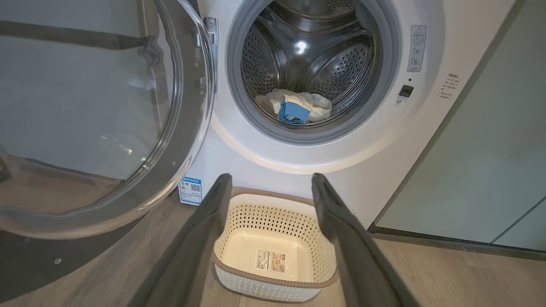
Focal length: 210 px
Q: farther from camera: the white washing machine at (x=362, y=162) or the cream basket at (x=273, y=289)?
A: the white washing machine
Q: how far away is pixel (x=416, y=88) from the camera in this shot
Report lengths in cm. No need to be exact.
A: ~41 cm
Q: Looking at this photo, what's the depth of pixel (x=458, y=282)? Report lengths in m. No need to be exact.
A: ~0.61 m
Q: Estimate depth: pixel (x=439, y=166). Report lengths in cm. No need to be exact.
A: ~49 cm
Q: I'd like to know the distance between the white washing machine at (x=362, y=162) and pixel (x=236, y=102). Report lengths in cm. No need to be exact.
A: ~33 cm
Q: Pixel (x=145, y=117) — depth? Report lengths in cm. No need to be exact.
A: ~32 cm
